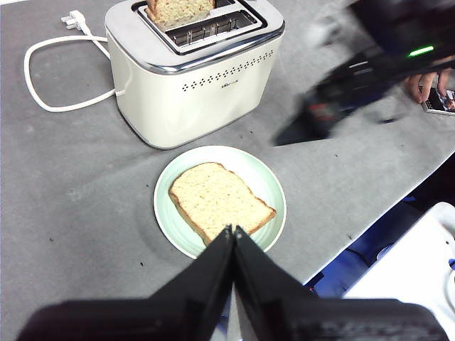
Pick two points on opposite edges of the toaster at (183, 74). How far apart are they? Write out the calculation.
True span ≈ 24.6 cm
Opposite edges: (112, 74), (269, 74)
Span in pixels = 269 - 112 = 157 px
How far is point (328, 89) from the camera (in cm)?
36.6
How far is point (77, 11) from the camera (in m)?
0.650
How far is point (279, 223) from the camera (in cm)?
47.7
